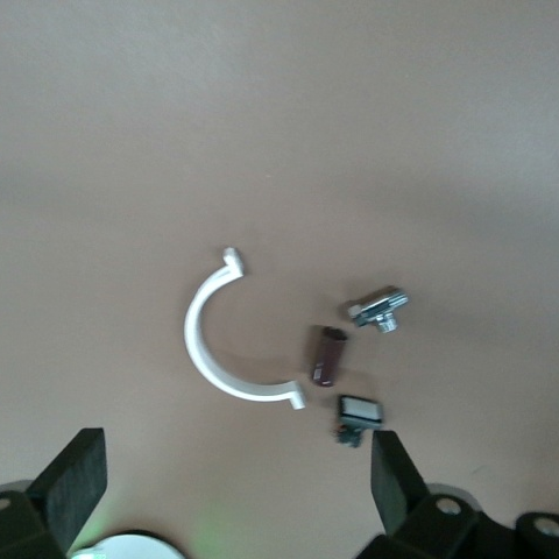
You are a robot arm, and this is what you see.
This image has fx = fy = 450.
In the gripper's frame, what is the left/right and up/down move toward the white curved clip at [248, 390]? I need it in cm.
Left 1.1 centimetres and down 9.1 centimetres.

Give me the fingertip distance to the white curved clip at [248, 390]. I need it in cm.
36.1 centimetres.

